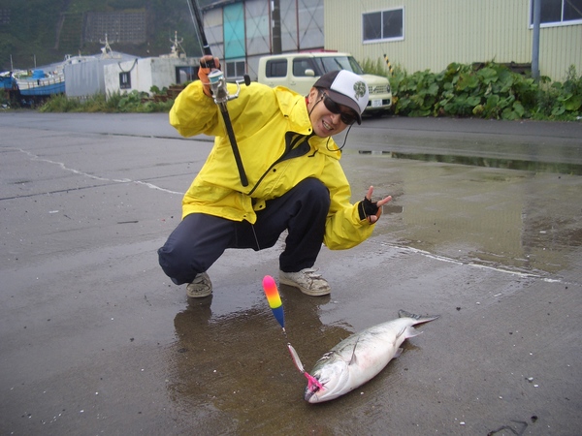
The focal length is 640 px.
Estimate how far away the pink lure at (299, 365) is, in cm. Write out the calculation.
Opposite edges: (287, 344), (321, 389)
Actual size ≈ 23.2 cm
Size in pixels = √((321 - 287)² + (389 - 344)²) = 56 px
Distance from the camera = focal length × actual size / size in pixels = 640 × 23.2 / 56 = 265.1 cm
